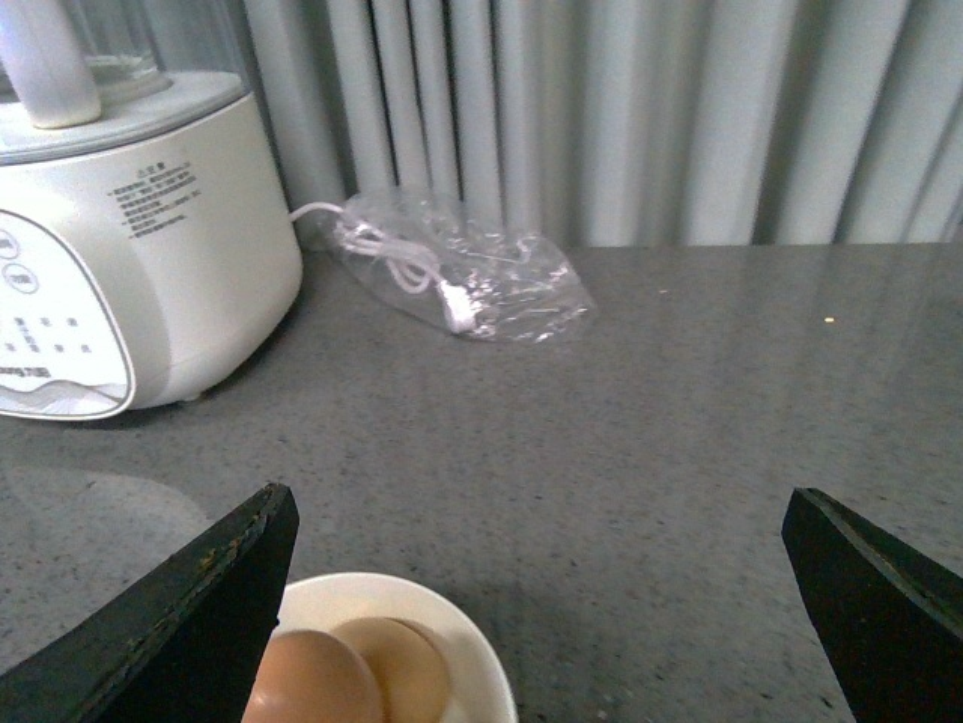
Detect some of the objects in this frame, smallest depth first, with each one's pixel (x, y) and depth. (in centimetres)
- brown egg: [303, 677], 15.3 cm
- white bowl: [480, 693], 19.4 cm
- brown egg: [413, 678], 19.5 cm
- clear plastic bag: [422, 253], 48.3 cm
- white power cord: [413, 267], 48.8 cm

